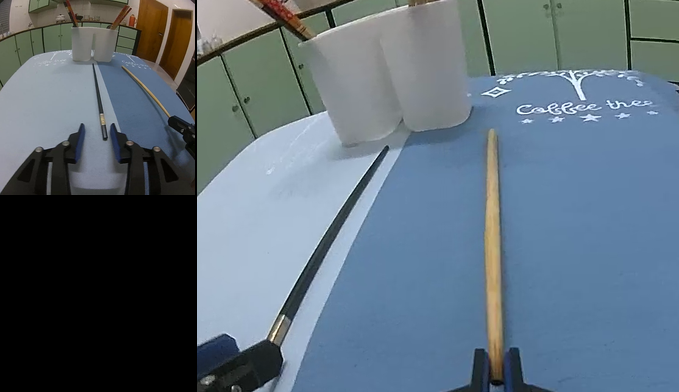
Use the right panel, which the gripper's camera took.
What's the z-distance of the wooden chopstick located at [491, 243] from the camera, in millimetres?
180 mm
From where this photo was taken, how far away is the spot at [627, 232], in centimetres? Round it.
18 cm
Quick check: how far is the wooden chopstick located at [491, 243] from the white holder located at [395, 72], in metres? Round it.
0.22 m
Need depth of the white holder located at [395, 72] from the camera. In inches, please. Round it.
13 in
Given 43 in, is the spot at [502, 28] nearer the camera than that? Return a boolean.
false
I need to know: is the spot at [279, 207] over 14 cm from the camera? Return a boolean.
true
